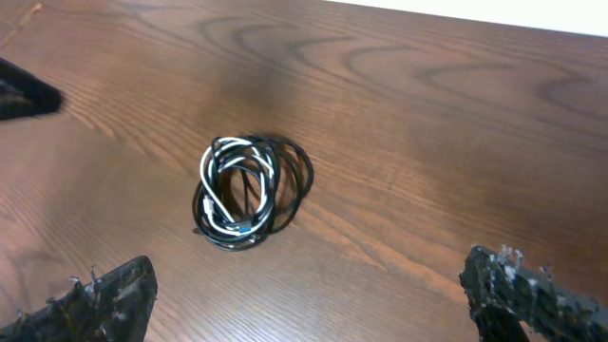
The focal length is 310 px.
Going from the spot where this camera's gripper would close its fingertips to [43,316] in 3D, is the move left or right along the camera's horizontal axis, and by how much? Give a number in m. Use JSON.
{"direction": "left", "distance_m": 0.050}

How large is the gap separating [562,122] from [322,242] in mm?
293

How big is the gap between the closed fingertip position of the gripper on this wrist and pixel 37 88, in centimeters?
22.6

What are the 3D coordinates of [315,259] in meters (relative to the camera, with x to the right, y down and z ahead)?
(0.016, 0.099, 0.340)

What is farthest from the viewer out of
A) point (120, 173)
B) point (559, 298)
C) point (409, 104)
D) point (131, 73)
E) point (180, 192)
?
point (131, 73)

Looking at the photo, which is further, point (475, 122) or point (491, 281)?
point (475, 122)

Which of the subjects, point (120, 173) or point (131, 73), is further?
point (131, 73)

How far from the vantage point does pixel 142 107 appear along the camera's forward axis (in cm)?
50.8

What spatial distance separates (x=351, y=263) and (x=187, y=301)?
19.5 cm

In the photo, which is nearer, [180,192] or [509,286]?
[509,286]

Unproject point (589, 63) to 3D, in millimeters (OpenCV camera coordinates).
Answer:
(329, -121, 349)

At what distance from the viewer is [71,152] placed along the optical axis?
509 millimetres

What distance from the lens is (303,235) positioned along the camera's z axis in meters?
0.354

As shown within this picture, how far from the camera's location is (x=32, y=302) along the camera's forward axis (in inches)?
16.24

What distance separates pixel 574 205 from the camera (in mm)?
297

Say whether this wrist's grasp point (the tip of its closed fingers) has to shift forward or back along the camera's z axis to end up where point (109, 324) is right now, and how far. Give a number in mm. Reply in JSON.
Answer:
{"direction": "back", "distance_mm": 17}

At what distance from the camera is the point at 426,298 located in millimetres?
298

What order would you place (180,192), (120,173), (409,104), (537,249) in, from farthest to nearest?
(120,173), (180,192), (409,104), (537,249)

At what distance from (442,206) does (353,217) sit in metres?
0.094

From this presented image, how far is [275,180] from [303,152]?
64 millimetres

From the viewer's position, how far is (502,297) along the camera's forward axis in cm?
7.7

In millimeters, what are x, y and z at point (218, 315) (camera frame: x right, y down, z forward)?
(-93, 163, 342)

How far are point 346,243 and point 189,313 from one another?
19.7cm

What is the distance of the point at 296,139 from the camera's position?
40.8 centimetres

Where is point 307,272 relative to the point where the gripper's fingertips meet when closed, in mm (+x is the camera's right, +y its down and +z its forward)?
(7, 77, 242)

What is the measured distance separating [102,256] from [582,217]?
0.556 metres

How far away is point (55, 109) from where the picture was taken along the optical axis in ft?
0.710
